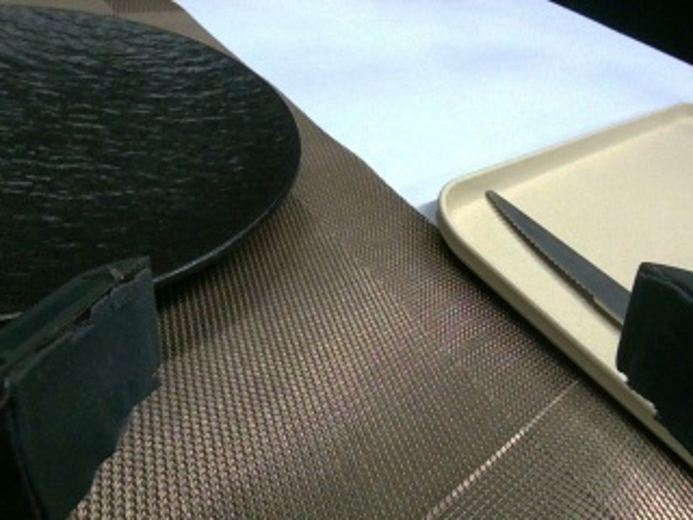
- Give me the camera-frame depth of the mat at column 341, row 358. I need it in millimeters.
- ~155 mm
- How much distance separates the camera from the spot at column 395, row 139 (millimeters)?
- ~276 mm
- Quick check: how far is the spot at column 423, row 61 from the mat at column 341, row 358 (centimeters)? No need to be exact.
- ~30 cm
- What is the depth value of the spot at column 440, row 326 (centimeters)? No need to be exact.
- ~17 cm
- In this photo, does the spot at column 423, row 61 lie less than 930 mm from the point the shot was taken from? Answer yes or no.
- yes
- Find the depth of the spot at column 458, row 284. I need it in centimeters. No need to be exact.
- ~19 cm
